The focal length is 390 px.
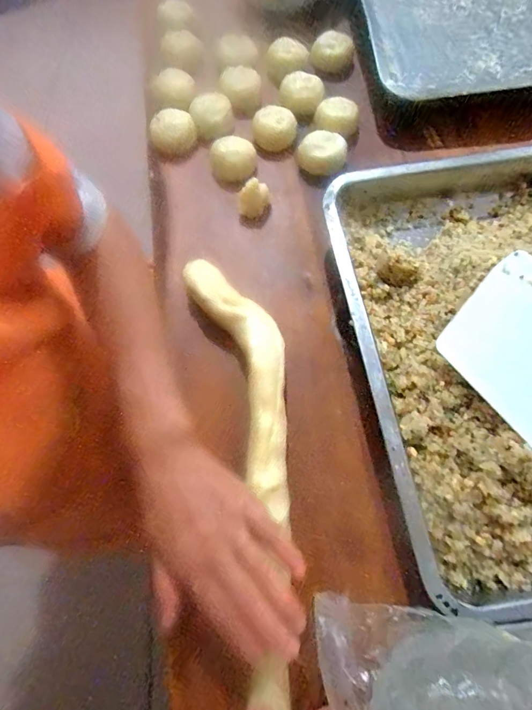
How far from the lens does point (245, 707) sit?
0.255 meters

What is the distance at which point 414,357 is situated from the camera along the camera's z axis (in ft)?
1.090

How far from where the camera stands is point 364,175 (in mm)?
383

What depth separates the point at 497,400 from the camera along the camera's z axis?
283 mm

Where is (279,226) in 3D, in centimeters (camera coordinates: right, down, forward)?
(1.5, -14.2, 42.7)

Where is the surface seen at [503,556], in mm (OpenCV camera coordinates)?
(169, 143, 274)

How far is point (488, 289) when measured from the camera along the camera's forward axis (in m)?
0.299

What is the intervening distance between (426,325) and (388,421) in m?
0.098

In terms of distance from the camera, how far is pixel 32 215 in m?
0.243

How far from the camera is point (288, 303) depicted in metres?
0.407

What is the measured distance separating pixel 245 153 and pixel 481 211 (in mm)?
271

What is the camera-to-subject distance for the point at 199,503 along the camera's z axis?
263mm

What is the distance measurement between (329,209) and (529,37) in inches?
16.99

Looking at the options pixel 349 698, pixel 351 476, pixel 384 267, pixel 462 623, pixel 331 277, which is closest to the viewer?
pixel 349 698

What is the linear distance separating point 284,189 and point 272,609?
0.398 metres

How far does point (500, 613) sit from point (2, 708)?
0.331 metres

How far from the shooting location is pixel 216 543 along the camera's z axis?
0.257m

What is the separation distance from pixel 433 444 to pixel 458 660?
0.447ft

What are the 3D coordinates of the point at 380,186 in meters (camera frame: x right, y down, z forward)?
(0.117, -0.172, 0.394)

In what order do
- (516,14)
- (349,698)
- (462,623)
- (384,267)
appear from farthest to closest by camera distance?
(516,14) > (384,267) > (462,623) > (349,698)

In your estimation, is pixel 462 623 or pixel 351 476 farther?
pixel 351 476

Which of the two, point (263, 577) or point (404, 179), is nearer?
point (263, 577)

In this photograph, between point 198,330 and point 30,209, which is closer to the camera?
point 30,209
